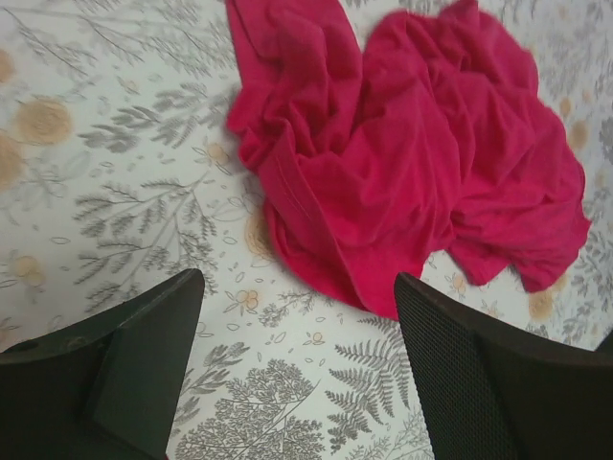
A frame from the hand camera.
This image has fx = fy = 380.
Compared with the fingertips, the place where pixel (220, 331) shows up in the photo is lower.
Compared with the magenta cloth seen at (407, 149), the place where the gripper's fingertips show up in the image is lower.
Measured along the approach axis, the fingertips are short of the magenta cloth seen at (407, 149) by 15cm.
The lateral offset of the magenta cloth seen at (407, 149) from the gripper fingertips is 8cm to the right.
